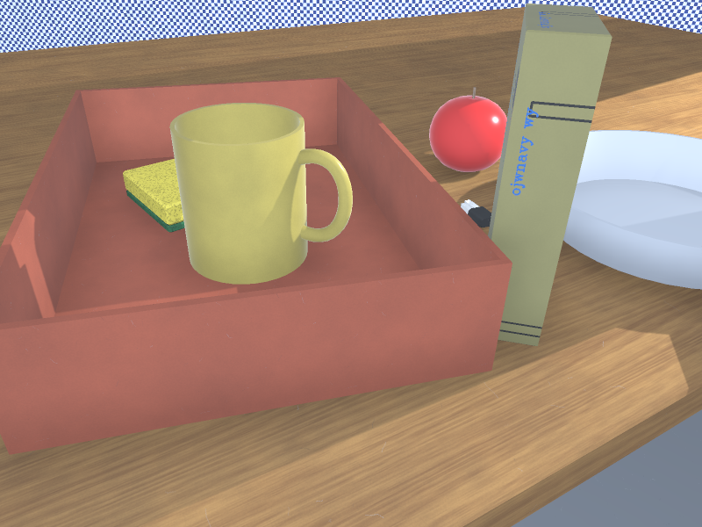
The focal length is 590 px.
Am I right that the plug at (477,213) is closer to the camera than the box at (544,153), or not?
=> no
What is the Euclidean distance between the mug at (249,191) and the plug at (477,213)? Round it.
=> 21cm or so.
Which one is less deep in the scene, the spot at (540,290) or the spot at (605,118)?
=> The spot at (540,290) is in front.
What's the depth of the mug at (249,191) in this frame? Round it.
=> I'd estimate 38cm.
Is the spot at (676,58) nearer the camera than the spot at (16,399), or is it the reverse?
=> Pretty sure it's the spot at (16,399).
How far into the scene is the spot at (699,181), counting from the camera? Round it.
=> About 56cm from the camera.
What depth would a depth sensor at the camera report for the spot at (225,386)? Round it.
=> Close to 30cm.
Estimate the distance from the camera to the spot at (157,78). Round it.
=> It's roughly 88cm from the lens.
